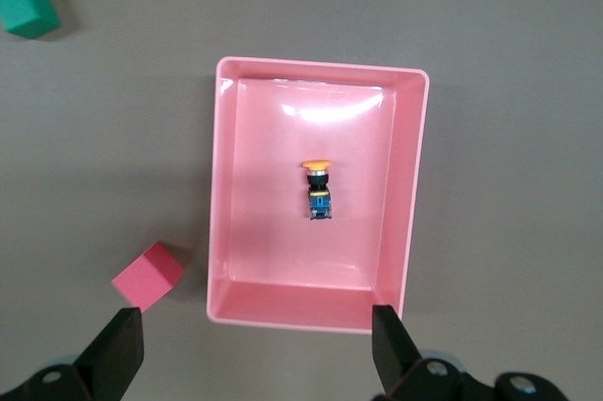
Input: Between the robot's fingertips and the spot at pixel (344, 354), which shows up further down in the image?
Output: the spot at pixel (344, 354)
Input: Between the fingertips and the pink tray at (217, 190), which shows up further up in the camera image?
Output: the pink tray at (217, 190)
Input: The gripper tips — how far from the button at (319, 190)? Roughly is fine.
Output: 360mm
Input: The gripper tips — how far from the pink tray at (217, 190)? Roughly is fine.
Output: 331mm
